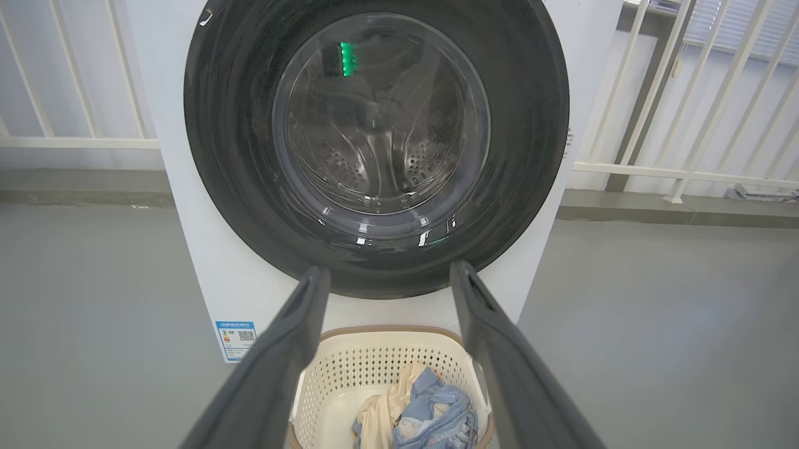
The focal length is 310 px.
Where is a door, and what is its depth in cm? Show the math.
Pixel: (530, 125)
Edges: (191, 149), (563, 149)
Span in pixels = 563 - 191 = 372 px
Physical span: about 46.2 cm
Depth = focal length * physical span / span in pixels = 310 * 46.2 / 372 = 38.5 cm
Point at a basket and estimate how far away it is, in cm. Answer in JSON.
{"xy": [337, 375], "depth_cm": 54.1}
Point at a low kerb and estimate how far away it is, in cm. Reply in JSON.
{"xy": [673, 209], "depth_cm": 132.3}
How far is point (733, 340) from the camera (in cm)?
73.2
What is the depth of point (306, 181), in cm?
44.5
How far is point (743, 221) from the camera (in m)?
1.346
